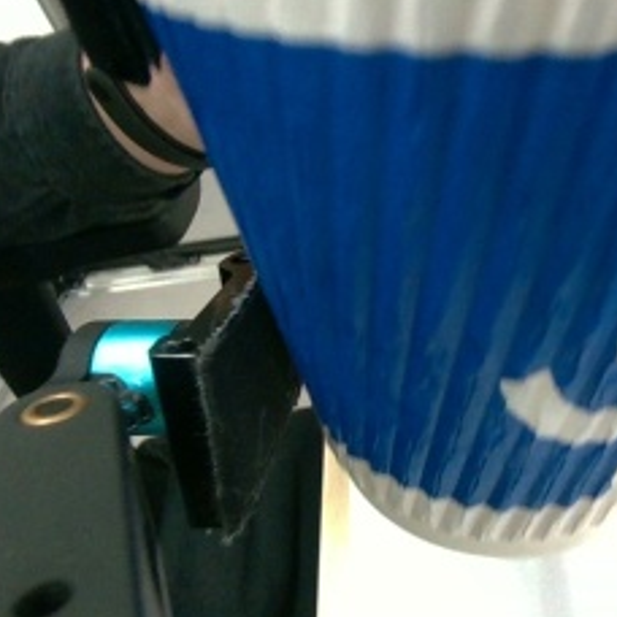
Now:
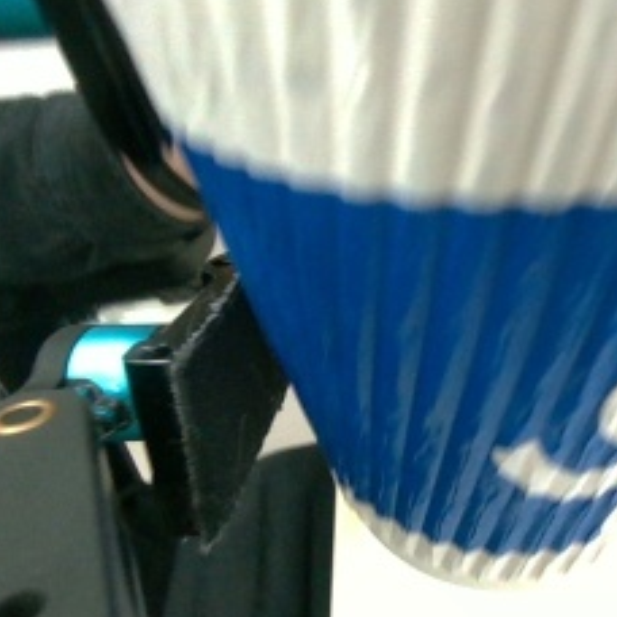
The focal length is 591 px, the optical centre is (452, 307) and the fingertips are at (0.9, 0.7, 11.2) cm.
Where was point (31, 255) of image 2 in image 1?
[5, 213]
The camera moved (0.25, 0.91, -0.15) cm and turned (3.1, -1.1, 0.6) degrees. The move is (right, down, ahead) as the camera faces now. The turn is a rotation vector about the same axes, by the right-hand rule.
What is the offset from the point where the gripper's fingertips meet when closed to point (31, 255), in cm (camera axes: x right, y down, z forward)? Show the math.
Same point in image 1: (5, 213)
Lens distortion: small
With the camera's turn undone = (5, 213) rotated by (-3.1, 1.1, -0.6) degrees = (25, 251)
Parallax in x = 25 − 31 = -6 px, too small to triangulate
Estimated depth ≈ 27.5 cm
Right of the camera ≈ -19.8 cm
Down from the camera ≈ -2.4 cm
From the fingertips = (right, down, depth) − fingertips = (-19.8, -2.4, 27.5) − (0.9, 0.7, 11.2) = (-20.7, -3.1, 16.3) cm
Would the fingertips close on that exact spot? no
